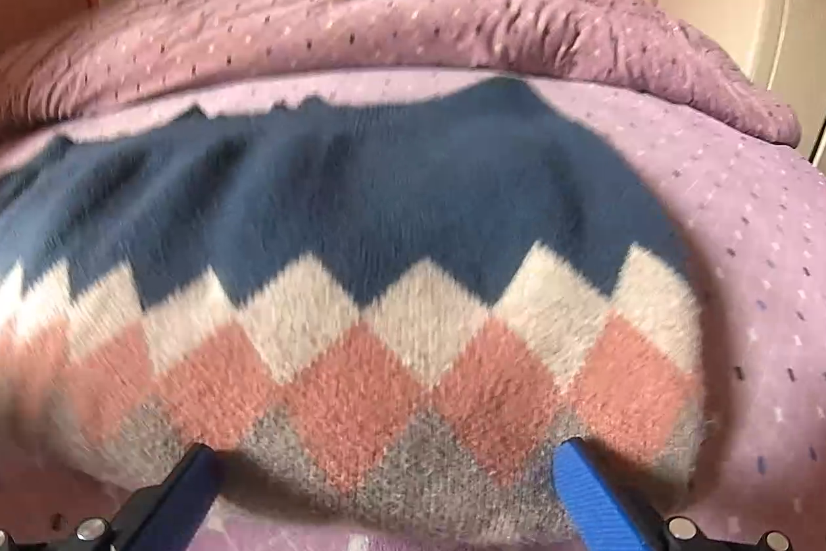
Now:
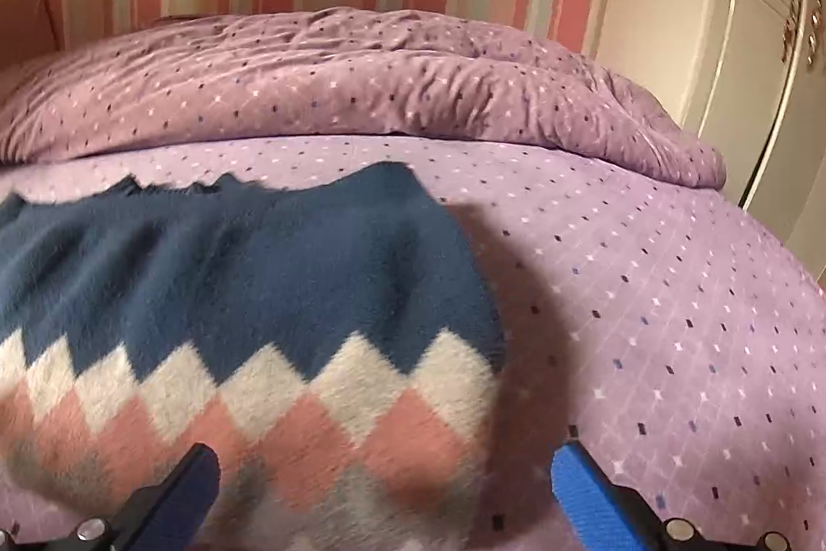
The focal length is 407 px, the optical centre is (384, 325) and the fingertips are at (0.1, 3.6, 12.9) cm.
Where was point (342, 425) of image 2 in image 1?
[544, 362]
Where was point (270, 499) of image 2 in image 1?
[462, 466]
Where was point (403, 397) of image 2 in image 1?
[610, 323]
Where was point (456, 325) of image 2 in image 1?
[644, 241]
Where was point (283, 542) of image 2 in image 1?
[478, 525]
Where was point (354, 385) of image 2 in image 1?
[550, 308]
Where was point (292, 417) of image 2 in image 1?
[476, 351]
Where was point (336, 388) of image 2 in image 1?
[529, 313]
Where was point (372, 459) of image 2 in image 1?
[585, 405]
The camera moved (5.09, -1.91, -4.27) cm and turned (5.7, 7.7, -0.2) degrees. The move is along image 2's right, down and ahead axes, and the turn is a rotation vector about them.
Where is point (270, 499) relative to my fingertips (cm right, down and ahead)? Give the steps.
Same point in image 1: (462, 466)
Lens distortion: too large to triangulate
Estimated depth ≈ 14.8 cm
Right of the camera ≈ -4.6 cm
Down from the camera ≈ 7.0 cm
Offset = (right, down, depth) − fingertips = (-4.6, 7.0, 14.8) − (0.1, 3.6, 12.9) = (-4.7, 3.4, 1.9) cm
Between the fingers? no
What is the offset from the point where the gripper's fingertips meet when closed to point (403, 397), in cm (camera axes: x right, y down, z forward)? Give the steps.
Same point in image 1: (610, 323)
Lens distortion: too large to triangulate
Estimated depth ≈ 17.1 cm
Right of the camera = (x − centre x) × depth ÷ focal length = (403 − 384) × 17.1 ÷ 407 = 0.8 cm
Down from the camera = (y − centre y) × depth ÷ focal length = (397 − 325) × 17.1 ÷ 407 = 3.0 cm
Offset = (right, down, depth) − fingertips = (0.8, 3.0, 17.1) − (0.1, 3.6, 12.9) = (0.7, -0.6, 4.2) cm
Between the fingers? no
